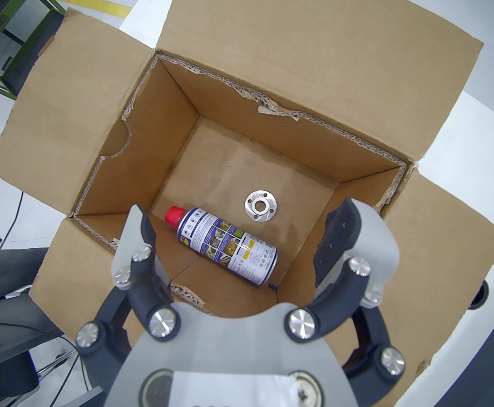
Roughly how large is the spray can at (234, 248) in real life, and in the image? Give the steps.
Actual span ≈ 19.4 cm
Edges: (166, 212), (272, 269)
Span in pixels = √((272 - 166)² + (269 - 212)²) = 120 px
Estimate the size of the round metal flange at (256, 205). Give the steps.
Actual span ≈ 5.8 cm
Edges: (244, 205), (276, 205)
Span in pixels = 276 - 244 = 32 px
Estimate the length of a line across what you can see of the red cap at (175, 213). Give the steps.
Actual span ≈ 3.2 cm
Edges: (169, 224), (179, 207)
Span in pixels = √((179 - 169)² + (224 - 207)²) = 20 px
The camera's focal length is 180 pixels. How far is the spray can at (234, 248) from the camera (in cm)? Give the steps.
Distance = focal length × actual span / span in pixels = 180 × 19.4 / 120 = 29.1 cm
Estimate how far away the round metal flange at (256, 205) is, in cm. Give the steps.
Distance = focal length × actual span / span in pixels = 180 × 5.8 / 32 = 32.6 cm
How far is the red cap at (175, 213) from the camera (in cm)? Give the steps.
Distance = focal length × actual span / span in pixels = 180 × 3.2 / 20 = 28.8 cm
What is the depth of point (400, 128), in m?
0.159
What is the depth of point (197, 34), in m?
0.190
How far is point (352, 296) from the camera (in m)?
0.065
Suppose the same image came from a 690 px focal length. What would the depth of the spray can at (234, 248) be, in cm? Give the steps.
Distance = focal length × actual span / span in pixels = 690 × 19.4 / 120 = 111.5 cm
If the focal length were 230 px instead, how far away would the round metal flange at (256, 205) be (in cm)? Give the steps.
Distance = focal length × actual span / span in pixels = 230 × 5.8 / 32 = 41.7 cm
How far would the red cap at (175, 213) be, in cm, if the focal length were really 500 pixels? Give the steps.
Distance = focal length × actual span / span in pixels = 500 × 3.2 / 20 = 80.0 cm
